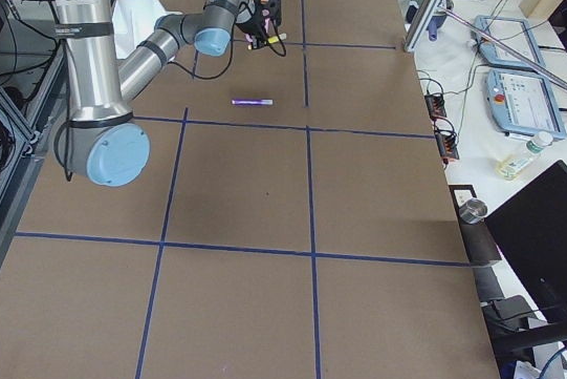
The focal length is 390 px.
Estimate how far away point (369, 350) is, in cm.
88.5
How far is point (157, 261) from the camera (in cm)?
99.7
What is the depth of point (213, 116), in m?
1.27
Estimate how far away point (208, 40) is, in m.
0.91
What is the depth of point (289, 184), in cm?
112.6
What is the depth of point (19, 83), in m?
2.32
